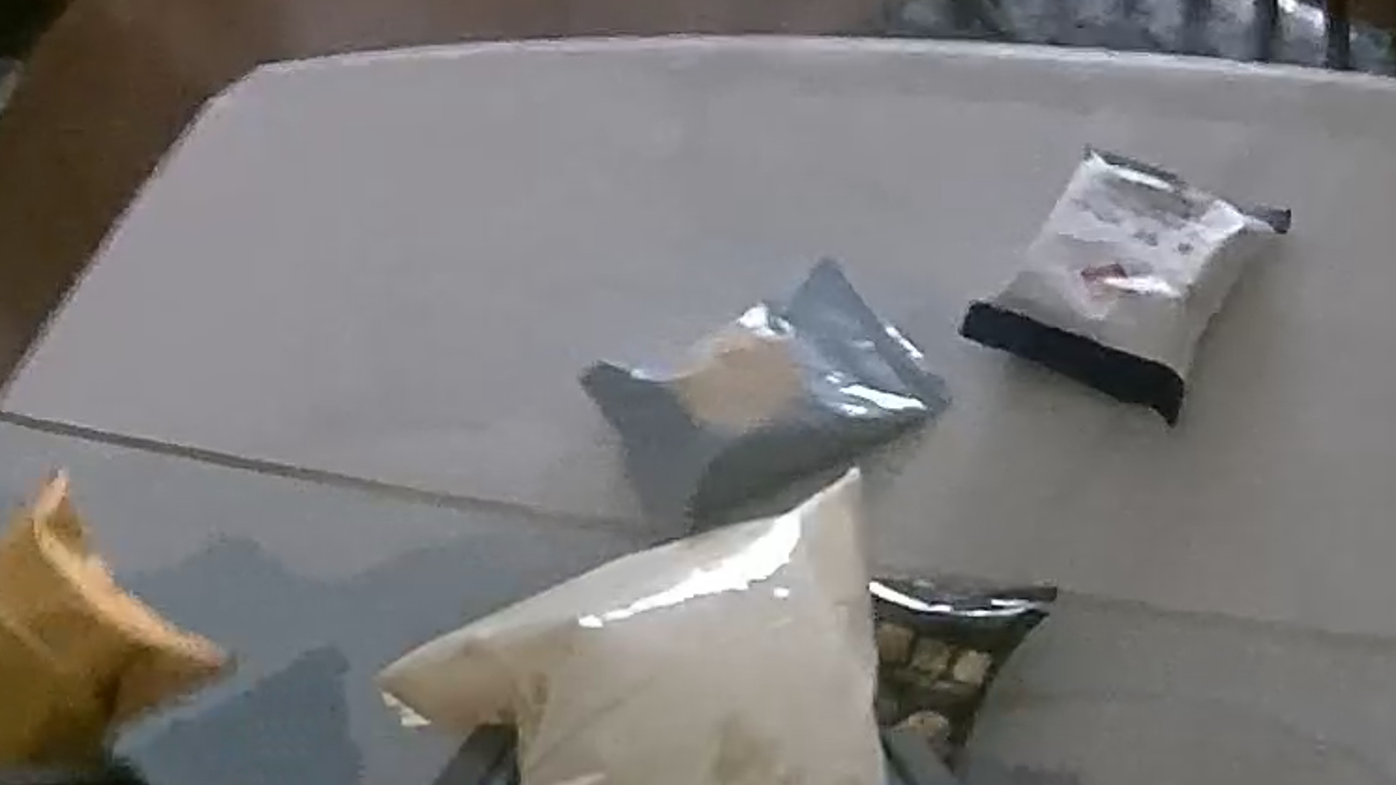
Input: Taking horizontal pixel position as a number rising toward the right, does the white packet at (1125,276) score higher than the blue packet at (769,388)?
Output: Yes.
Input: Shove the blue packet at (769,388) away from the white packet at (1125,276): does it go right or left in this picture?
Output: Left.
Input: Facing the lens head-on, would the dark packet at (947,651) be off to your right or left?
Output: Left.
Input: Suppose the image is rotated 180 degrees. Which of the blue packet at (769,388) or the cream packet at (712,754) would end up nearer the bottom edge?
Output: The blue packet.
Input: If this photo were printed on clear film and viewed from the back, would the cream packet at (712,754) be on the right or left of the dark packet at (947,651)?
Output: Right.
